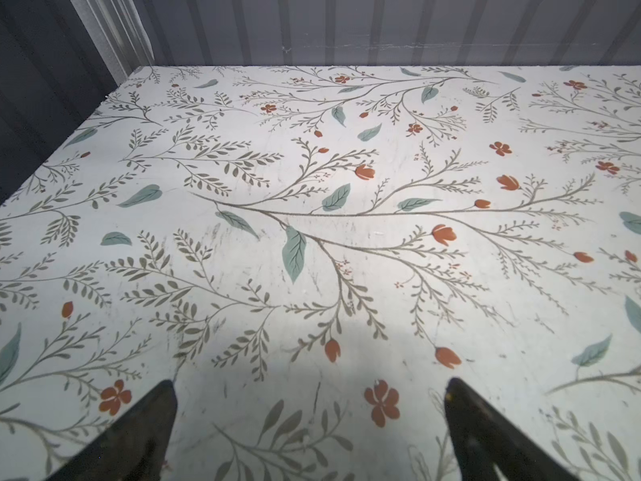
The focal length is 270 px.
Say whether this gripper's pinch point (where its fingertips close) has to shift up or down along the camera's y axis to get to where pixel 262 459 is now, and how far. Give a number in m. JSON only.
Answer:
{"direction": "down", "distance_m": 0.036}

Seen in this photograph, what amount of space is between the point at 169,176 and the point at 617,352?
29.8 centimetres

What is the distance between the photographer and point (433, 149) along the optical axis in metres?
0.231

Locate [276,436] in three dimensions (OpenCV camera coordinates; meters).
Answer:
(-0.020, 0.081, 0.119)

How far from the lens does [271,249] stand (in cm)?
17.4

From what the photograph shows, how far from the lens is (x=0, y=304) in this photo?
153 mm

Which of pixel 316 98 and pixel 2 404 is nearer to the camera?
pixel 2 404

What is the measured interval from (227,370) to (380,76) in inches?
12.16

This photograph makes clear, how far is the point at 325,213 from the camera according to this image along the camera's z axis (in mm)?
192

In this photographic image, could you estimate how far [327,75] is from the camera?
0.308 meters

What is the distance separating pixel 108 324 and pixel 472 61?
458mm

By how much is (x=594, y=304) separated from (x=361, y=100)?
23.2 centimetres

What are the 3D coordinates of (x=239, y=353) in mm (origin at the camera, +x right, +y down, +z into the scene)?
(-42, 55, 138)

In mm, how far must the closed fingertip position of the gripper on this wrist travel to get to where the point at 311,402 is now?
38

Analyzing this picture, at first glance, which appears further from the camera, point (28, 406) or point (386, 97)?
point (386, 97)

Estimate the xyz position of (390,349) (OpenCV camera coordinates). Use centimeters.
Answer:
(3.5, 5.2, 14.0)

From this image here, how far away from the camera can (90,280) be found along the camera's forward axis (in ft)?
0.533

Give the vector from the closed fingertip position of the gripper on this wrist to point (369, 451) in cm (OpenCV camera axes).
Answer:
(2.5, 3.3, 2.2)

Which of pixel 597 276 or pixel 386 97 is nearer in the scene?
pixel 597 276

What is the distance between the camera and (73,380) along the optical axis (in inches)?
5.15

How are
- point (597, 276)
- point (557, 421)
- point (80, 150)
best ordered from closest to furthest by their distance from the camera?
1. point (557, 421)
2. point (597, 276)
3. point (80, 150)

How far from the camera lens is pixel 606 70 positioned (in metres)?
0.302

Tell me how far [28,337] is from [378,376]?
19.0 centimetres

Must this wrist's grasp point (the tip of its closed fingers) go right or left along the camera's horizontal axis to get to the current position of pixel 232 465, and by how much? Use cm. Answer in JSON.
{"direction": "left", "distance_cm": 3.3}

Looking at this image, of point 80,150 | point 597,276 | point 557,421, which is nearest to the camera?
point 557,421

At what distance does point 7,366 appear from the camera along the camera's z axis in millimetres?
134
